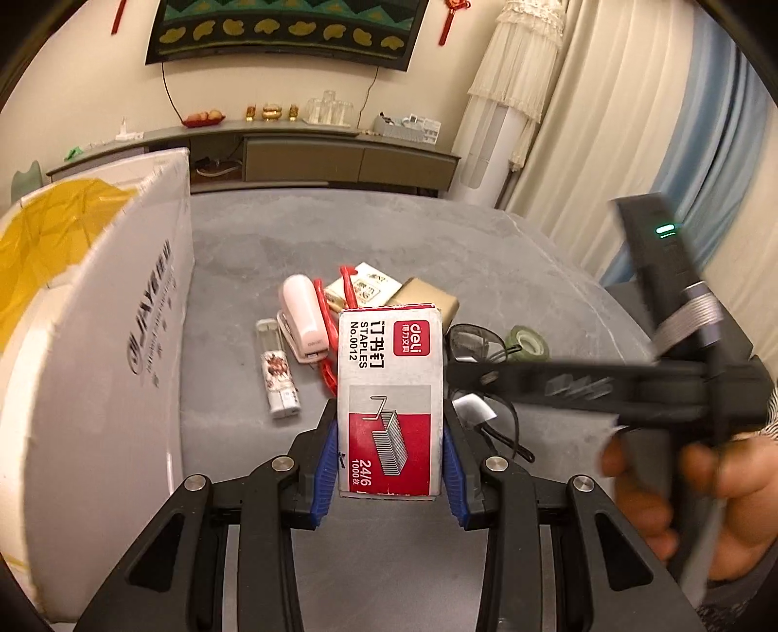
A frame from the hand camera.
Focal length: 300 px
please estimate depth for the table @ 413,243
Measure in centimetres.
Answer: 41.3 cm
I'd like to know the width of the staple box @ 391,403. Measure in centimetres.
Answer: 3.6 cm
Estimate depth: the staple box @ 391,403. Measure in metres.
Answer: 0.100 m
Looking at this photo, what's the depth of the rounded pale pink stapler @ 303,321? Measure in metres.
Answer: 0.208 m
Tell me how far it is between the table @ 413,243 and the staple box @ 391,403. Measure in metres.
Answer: 0.348 m
